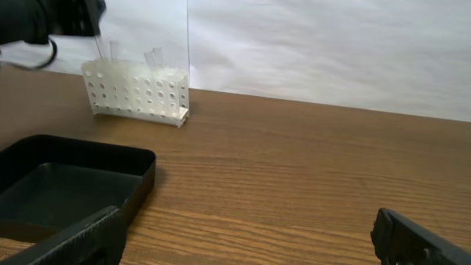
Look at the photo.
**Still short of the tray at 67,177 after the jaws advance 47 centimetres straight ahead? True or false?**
False.

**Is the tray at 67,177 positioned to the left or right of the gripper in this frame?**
Left.

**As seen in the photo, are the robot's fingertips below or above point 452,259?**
Above.

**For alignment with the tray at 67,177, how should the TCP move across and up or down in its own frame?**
Left: 25.3 centimetres; down: 13.2 centimetres.

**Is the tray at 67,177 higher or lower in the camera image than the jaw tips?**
Higher.

